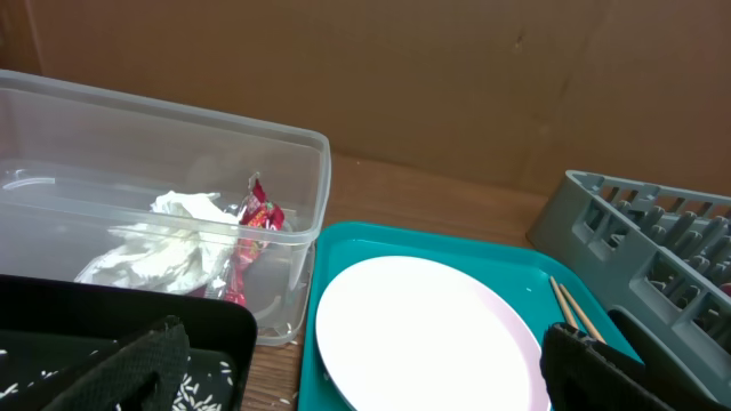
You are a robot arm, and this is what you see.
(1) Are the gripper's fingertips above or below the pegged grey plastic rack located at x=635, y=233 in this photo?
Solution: below
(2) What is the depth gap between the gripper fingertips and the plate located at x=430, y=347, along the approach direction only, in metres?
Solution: approximately 0.150 m
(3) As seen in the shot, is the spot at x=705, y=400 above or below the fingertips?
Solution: below
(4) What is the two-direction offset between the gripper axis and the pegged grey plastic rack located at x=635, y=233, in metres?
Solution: right: 0.270 m / down: 0.114 m
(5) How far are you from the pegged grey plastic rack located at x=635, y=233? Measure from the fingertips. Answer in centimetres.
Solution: approximately 38.5 cm
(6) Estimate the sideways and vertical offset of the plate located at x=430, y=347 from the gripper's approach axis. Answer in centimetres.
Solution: right: 5.2 cm / down: 16.4 cm
